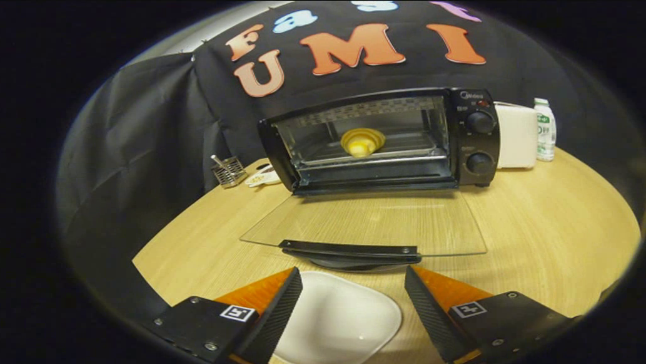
**Question:** Given 500 millimetres, is the black toaster oven at (x=383, y=140) nearer the camera than that?
**Answer:** yes

**Question:** In this photo, does the spot at (x=404, y=217) lie less than 200 millimetres from the point the shot was taken from?
**Answer:** no

**Question:** If I'm looking through this camera, how far away is the dark handle at (x=350, y=251)? No need to be exact.
**Answer:** 182 millimetres

